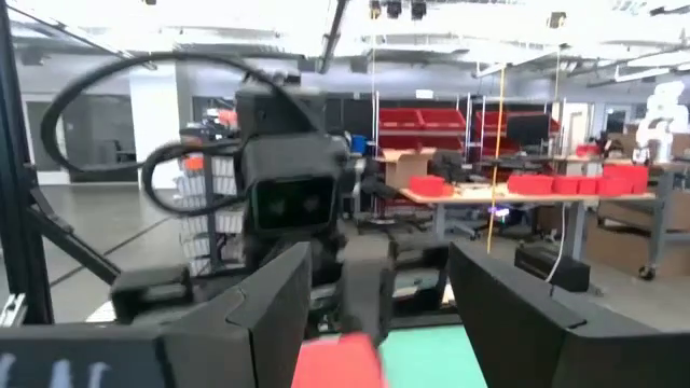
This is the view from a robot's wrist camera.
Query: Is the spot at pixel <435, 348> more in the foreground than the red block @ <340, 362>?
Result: No.
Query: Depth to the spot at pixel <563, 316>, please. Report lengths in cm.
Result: 6.1 cm.
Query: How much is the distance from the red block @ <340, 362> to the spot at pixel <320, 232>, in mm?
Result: 98 mm.
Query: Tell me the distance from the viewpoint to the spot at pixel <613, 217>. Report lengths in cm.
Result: 294.6 cm.
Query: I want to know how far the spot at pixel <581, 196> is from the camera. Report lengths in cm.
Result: 235.6 cm.
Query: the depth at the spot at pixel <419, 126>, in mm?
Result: 3814 mm.
